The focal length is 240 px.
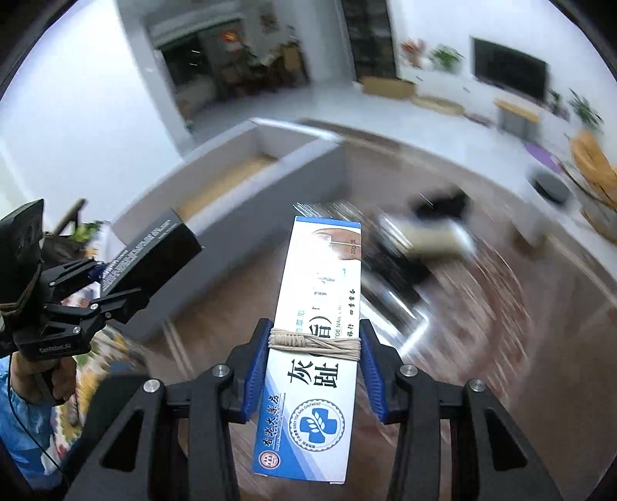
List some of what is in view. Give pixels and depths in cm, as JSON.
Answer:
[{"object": "ointment carton", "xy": [314, 358], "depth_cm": 10.0}]

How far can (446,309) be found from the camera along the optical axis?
27.7 cm

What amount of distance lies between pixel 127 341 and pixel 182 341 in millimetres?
120

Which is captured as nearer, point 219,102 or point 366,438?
point 366,438

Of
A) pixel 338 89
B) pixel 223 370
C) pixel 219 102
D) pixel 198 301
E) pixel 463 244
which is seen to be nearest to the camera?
pixel 223 370

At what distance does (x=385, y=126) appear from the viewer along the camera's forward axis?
1.894 meters

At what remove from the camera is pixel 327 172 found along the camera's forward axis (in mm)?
400

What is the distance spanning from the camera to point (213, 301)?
0.364 metres

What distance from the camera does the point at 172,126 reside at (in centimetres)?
270.7

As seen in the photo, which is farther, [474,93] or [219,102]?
[219,102]

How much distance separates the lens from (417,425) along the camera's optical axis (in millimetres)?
51

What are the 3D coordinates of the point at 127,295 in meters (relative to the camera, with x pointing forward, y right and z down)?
(0.150, -0.149, 0.026)

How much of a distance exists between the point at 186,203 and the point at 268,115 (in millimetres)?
2907

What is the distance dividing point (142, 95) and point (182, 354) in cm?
222.5

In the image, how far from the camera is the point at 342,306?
114 mm

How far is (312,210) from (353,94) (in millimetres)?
3267

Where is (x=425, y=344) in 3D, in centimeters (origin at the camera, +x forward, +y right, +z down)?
(25.8, 14.2, 10.0)

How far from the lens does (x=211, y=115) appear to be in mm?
3574
